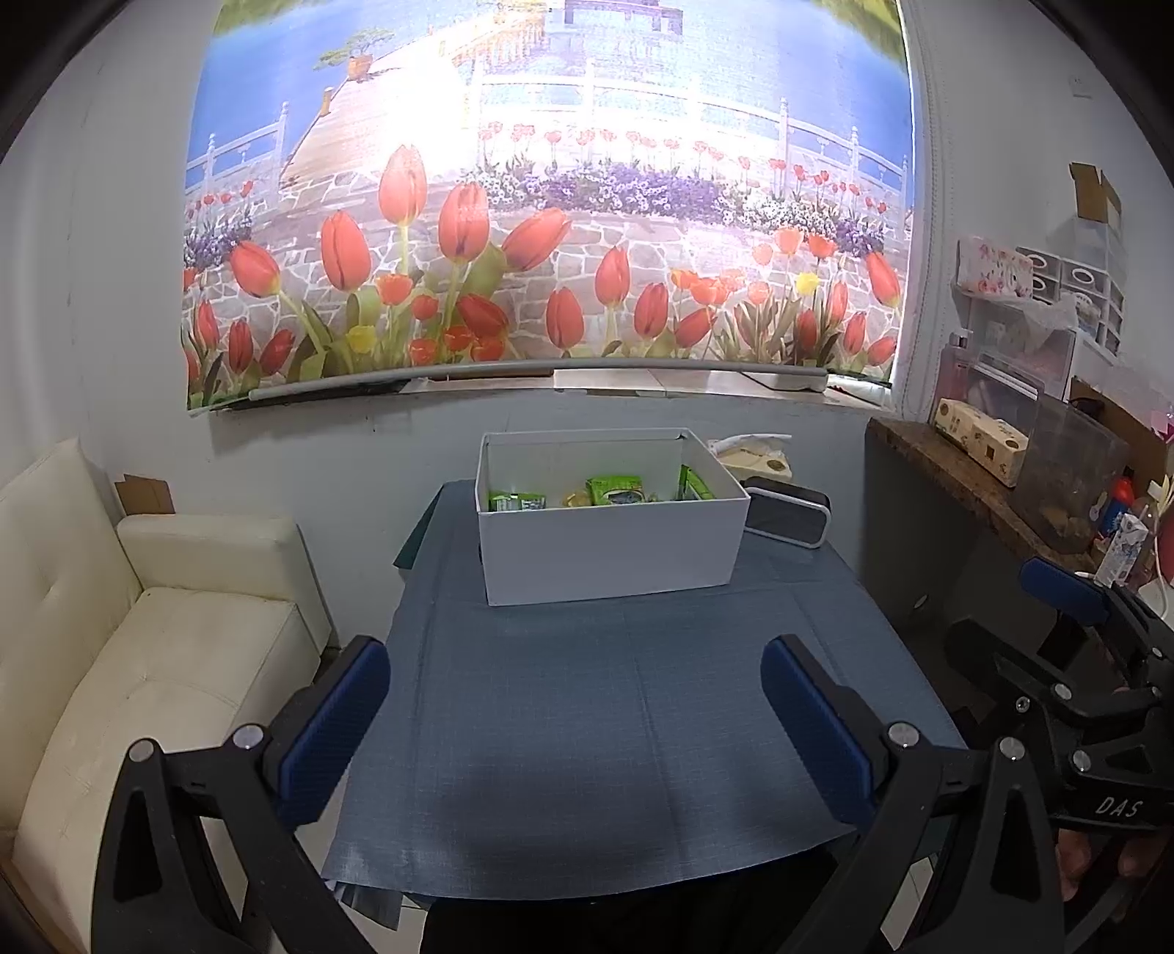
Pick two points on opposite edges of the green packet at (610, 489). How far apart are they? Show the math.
Real size ≈ 7.8 cm
Opposite edges: (587, 491), (642, 488)
Size in the image = √((642 - 587)² + (491 - 488)²) = 55 px
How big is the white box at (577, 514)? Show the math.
Real size ≈ 28.1 cm
Opposite edges: (478, 520), (748, 505)
Size in the image = √((748 - 478)² + (520 - 505)²) = 270 px
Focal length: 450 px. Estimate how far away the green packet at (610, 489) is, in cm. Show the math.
Depth = focal length × real size / size in the image = 450 × 7.8 / 55 = 63.8 cm
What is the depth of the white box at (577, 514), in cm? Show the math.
Depth = focal length × real size / size in the image = 450 × 28.1 / 270 = 46.8 cm
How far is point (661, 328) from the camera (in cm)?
71.6
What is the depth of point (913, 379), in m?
0.774
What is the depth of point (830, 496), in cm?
90.4
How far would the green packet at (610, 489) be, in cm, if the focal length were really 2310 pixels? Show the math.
Depth = focal length × real size / size in the image = 2310 × 7.8 / 55 = 327.6 cm
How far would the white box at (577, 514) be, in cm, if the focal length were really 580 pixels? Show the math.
Depth = focal length × real size / size in the image = 580 × 28.1 / 270 = 60.4 cm
